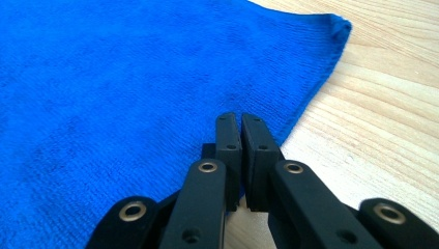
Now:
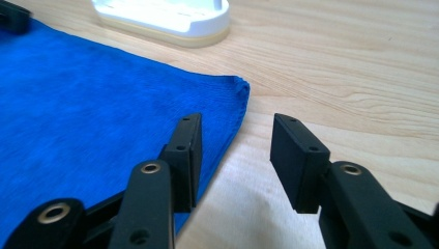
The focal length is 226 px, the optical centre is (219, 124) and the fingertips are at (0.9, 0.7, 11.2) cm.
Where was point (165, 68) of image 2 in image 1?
[238, 1]
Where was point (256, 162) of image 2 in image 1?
[340, 113]
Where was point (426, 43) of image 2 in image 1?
out of view
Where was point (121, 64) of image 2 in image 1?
out of view
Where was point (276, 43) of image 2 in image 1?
out of view
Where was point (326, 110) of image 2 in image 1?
[424, 67]
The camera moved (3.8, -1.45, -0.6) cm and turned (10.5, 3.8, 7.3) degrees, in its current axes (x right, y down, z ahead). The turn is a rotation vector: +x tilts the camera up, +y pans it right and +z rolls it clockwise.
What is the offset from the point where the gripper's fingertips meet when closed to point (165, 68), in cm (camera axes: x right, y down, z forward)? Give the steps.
Same point in image 1: (238, 1)
Lens distortion: small
With the camera's turn undone = (238, 1) rotated by (-10.5, -3.8, -7.3) degrees = (210, 50)
Disparity in x = 210 - 165 = 45 px
Pixels from centre = 210 - 219 = -9 px
Depth = (focal length * move right - pixels from centre * move ahead) / disparity = (226 * 3.8 - (-9) * (-0.6)) / 45 = (858.8 - 5.4) / 45 = 853.4 / 45 = 19.0 cm
Right of the camera = (x - centre x) * depth / focal length = (165 - 219) * 19.0 / 226 = -4.5 cm
Down from the camera = (y - centre y) * depth / focal length = (68 - 124) * 19.0 / 226 = -4.7 cm
Offset = (right, down, depth) - fingertips = (-4.5, -4.7, 19.0) - (0.9, 0.7, 11.2) = (-5.4, -5.4, 7.8) cm
Between the fingers? no
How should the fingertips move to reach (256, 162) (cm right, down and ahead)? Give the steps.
Same point in image 1: (340, 113)
Lens distortion: small
With the camera's turn undone = (340, 113) rotated by (-10.5, -3.8, -7.3) degrees = (322, 140)
Disparity in x = 322 - 256 = 66 px
Pixels from centre = 322 - 219 = 103 px
Depth = (focal length * move right - pixels from centre * move ahead) / disparity = (226 * 3.8 - 103 * (-0.6)) / 66 = (858.8 - (-61.8)) / 66 = 920.6 / 66 = 13.9 cm
Right of the camera = (x - centre x) * depth / focal length = (256 - 219) * 13.9 / 226 = 2.3 cm
Down from the camera = (y - centre y) * depth / focal length = (162 - 124) * 13.9 / 226 = 2.3 cm
Offset = (right, down, depth) - fingertips = (2.3, 2.3, 13.9) - (0.9, 0.7, 11.2) = (1.4, 1.6, 2.7) cm
Between the fingers? no
